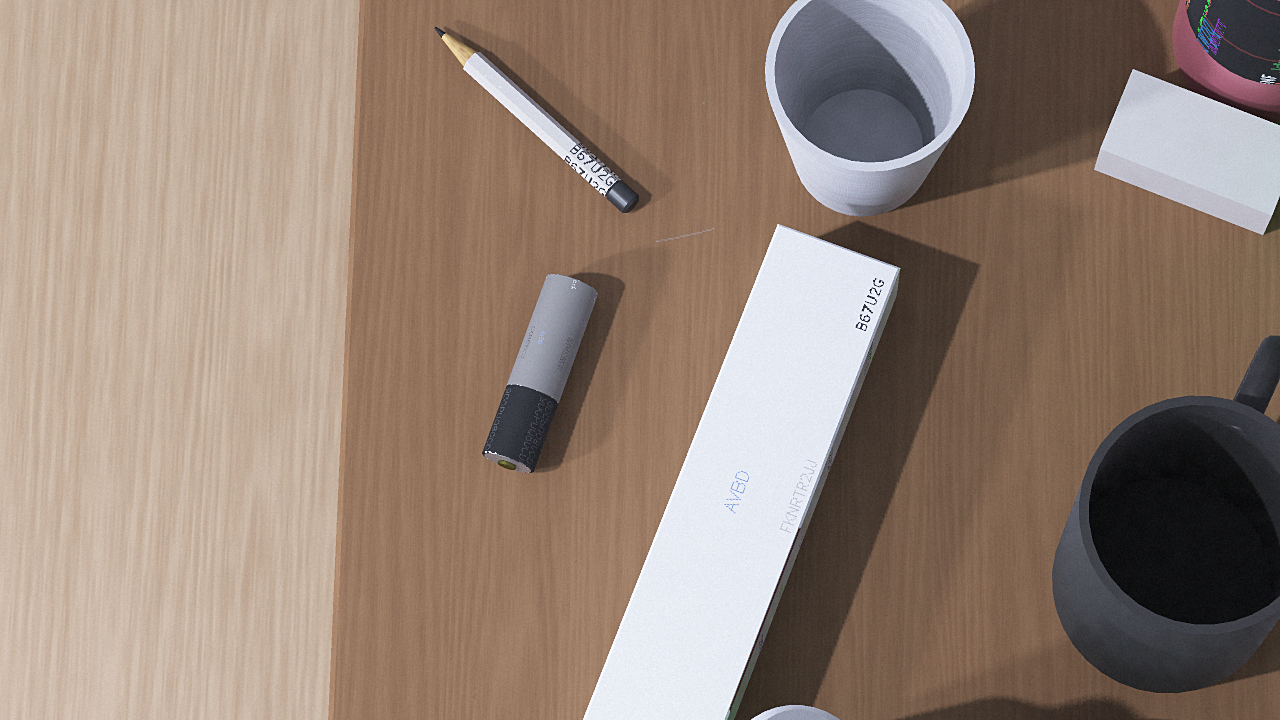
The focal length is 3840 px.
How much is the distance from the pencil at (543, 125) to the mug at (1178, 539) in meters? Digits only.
0.25

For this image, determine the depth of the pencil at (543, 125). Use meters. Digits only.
1.30

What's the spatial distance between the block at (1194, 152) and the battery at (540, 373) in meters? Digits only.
0.23

